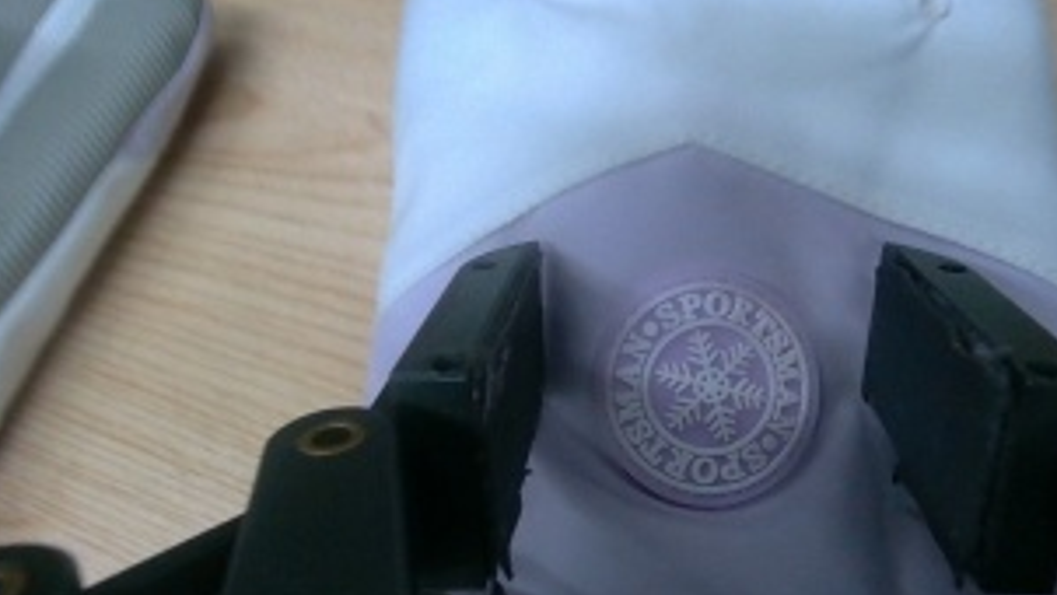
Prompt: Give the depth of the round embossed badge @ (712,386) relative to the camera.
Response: 96 mm.

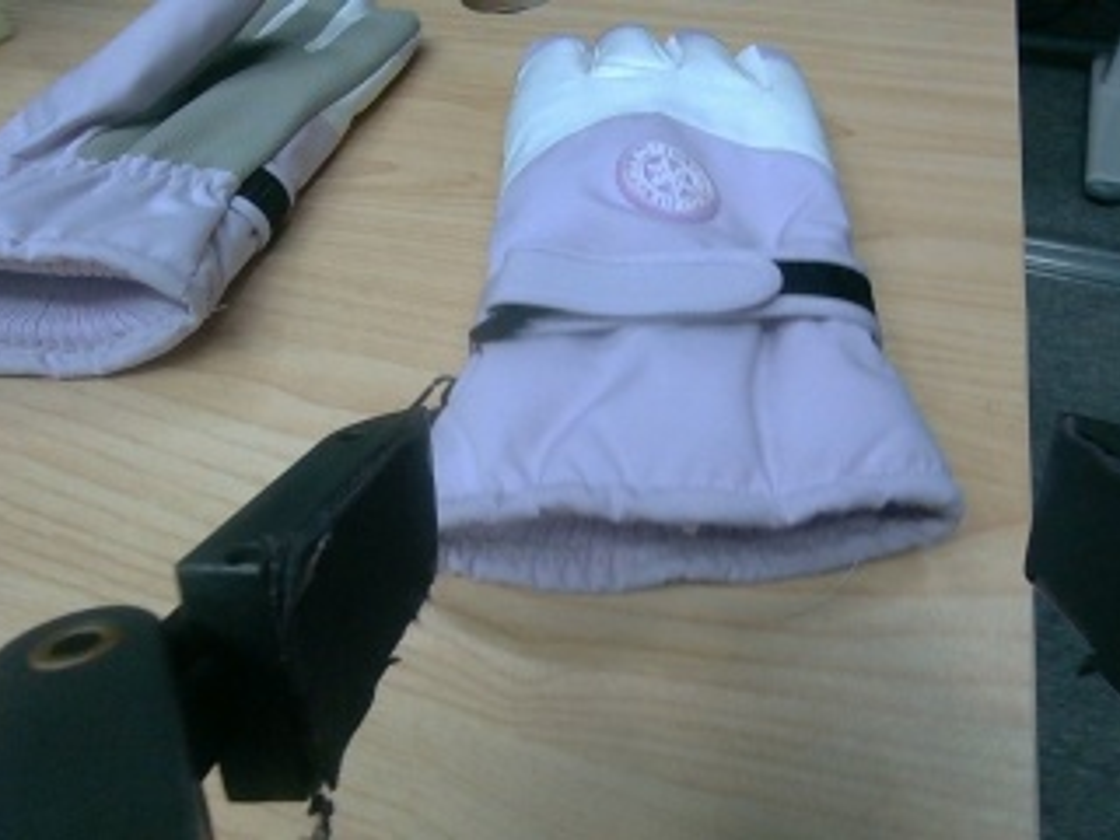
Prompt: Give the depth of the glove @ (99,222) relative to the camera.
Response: 210 mm.

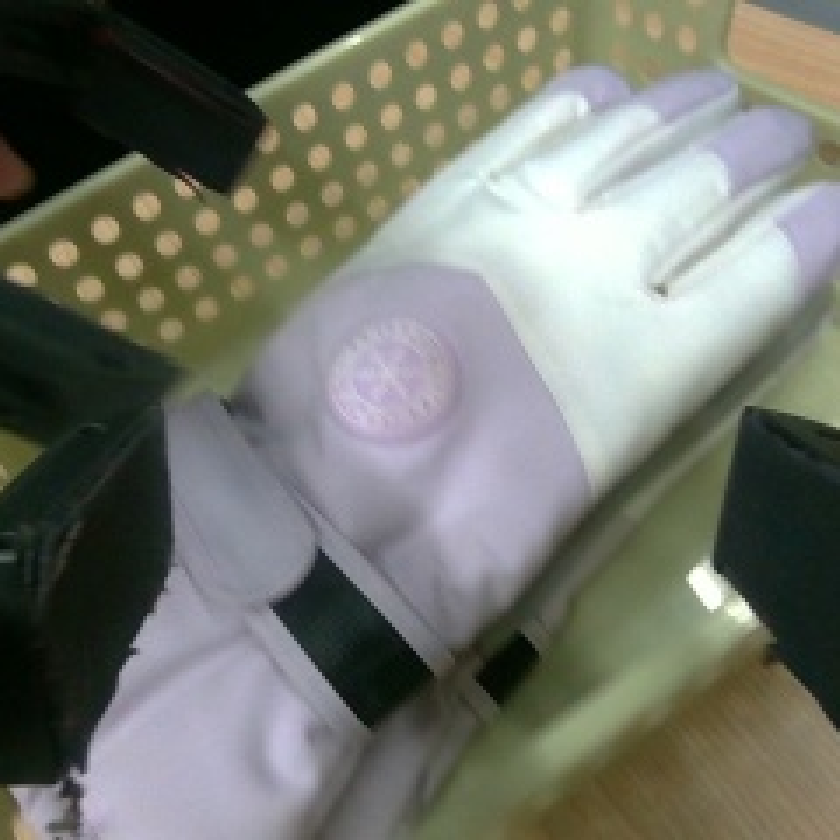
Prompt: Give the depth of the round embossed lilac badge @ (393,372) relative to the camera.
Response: 168 mm.

